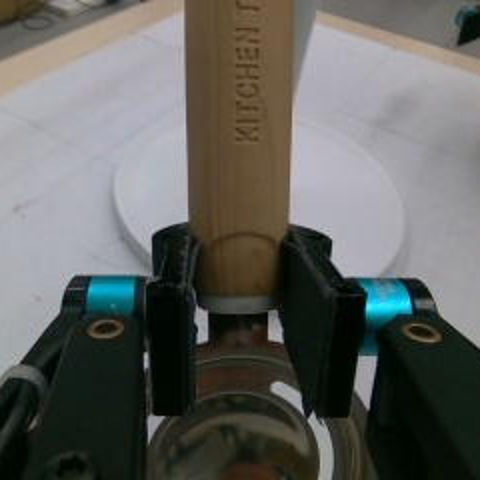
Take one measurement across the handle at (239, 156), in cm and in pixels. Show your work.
Actual size ≈ 2.3 cm
Edge pixels: (189, 157), (291, 155)
Apparent size = √((291 - 189)² + (157 - 155)²) = 102 px
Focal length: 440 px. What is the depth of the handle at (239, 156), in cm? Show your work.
Distance from the camera = focal length × actual size / apparent size = 440 × 2.3 / 102 = 9.9 cm
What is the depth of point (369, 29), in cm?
59.7
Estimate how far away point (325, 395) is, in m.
0.078
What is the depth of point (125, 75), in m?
0.438
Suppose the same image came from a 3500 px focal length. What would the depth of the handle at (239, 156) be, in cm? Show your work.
Distance from the camera = focal length × actual size / apparent size = 3500 × 2.3 / 102 = 78.9 cm
